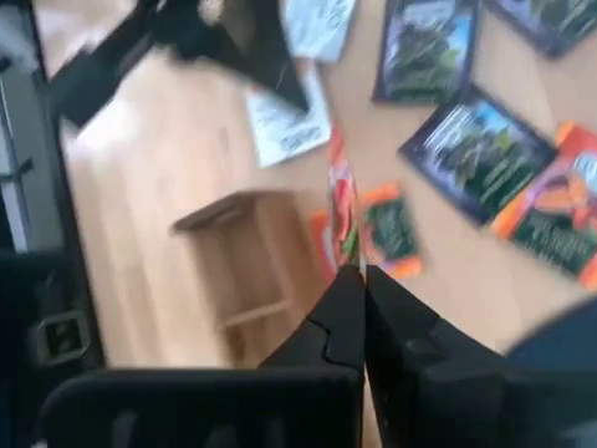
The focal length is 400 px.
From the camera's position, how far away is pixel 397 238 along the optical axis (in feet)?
0.91

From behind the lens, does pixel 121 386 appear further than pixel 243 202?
No

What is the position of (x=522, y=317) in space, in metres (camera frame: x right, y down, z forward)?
(0.138, 0.058, 0.241)

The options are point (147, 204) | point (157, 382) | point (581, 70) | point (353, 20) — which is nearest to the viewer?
point (157, 382)

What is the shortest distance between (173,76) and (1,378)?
13.30 inches

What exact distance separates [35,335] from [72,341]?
0.116ft

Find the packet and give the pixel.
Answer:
(343, 213)

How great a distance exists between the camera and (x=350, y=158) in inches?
11.58

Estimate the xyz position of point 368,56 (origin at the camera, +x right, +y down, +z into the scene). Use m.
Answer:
(0.050, -0.119, 0.283)

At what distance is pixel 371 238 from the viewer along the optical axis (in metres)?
0.29

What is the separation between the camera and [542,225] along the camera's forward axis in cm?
23.3

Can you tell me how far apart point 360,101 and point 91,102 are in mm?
180

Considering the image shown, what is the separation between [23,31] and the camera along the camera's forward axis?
484mm

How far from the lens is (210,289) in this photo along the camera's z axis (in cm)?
31.1

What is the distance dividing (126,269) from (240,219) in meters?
0.17

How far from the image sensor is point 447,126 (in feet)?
0.84

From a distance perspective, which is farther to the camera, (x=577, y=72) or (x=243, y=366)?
(x=243, y=366)

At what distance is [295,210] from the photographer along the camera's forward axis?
31.5 centimetres
